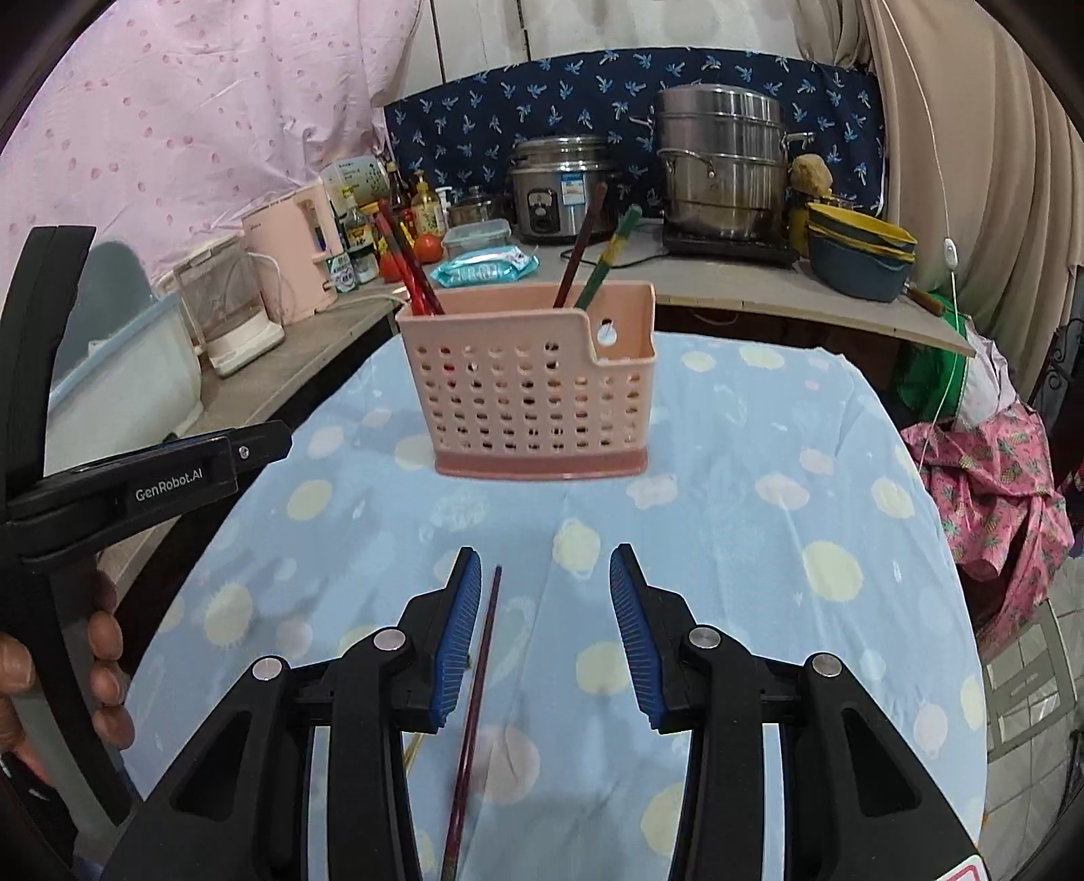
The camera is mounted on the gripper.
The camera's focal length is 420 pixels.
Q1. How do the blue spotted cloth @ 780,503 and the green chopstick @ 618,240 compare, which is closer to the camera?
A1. green chopstick

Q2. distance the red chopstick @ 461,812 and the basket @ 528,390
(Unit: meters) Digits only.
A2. 0.278

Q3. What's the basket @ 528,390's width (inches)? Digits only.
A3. 7.0

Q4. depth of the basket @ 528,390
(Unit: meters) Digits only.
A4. 0.299

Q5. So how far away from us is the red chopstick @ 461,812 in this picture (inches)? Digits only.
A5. 6.4

